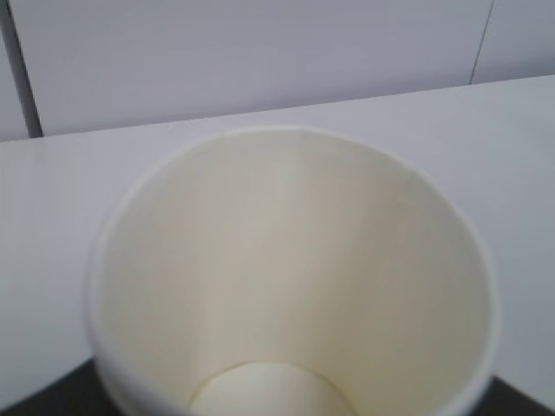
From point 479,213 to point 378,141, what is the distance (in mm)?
91

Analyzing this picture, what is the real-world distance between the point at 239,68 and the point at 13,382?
0.798 feet

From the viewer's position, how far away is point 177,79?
300mm

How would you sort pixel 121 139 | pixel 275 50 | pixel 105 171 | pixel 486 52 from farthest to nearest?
pixel 486 52 > pixel 275 50 > pixel 121 139 > pixel 105 171

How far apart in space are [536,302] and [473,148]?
0.144m

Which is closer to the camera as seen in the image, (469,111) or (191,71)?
(191,71)

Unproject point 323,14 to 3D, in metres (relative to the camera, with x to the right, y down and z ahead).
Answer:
(0.035, -0.134, 0.321)

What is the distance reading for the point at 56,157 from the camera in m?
0.253

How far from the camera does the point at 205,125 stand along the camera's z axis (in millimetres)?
303

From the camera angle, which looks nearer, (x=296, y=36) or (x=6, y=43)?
(x=6, y=43)

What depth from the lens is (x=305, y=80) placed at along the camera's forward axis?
345mm

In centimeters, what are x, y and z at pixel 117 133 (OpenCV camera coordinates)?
(-10.7, -4.0, 28.5)

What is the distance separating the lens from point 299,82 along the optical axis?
0.344m

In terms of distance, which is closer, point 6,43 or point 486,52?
point 6,43

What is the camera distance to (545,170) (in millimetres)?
271

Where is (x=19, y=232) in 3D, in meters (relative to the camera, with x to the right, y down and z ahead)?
(-0.116, 0.018, 0.194)

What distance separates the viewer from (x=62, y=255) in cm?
18.2

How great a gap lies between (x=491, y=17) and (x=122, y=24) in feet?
1.062

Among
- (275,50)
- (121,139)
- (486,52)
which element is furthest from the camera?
(486,52)

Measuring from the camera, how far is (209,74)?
308mm

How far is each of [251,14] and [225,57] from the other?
1.34 inches

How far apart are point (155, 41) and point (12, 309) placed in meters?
0.189

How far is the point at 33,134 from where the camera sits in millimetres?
282
